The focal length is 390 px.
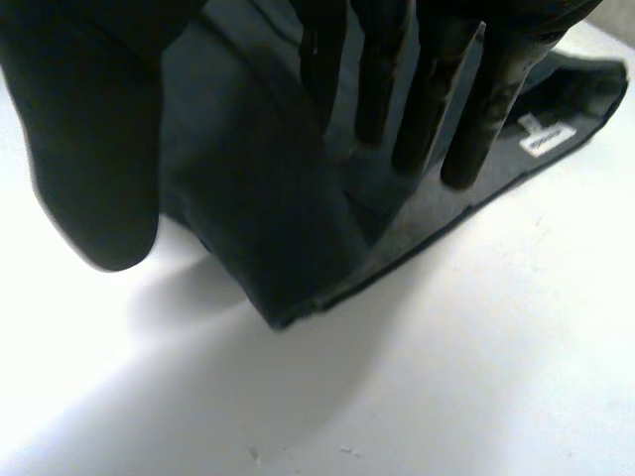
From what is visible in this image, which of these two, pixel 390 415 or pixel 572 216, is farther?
pixel 572 216

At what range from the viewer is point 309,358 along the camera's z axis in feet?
0.49

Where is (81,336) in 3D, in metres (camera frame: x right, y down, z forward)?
(-0.081, 0.036, 0.136)

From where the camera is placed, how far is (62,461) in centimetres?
11.5

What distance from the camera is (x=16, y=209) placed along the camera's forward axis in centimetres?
16.0

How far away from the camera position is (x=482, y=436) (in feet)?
0.48

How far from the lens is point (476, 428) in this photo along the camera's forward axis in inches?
5.87

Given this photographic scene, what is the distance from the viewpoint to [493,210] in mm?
232

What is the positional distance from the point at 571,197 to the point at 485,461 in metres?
0.19

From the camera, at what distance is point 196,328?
14.5cm

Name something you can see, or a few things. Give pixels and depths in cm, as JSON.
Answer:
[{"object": "white label", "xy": [541, 139], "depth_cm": 29.4}]

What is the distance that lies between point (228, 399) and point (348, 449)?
0.04 metres

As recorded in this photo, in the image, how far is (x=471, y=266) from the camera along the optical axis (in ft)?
0.66

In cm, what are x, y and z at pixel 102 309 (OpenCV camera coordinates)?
(-7.7, 2.7, 14.2)

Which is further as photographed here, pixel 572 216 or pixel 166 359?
pixel 572 216

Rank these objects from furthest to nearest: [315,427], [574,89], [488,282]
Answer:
1. [574,89]
2. [488,282]
3. [315,427]

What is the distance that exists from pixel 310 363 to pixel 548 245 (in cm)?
16.3

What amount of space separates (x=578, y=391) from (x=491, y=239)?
0.273 feet
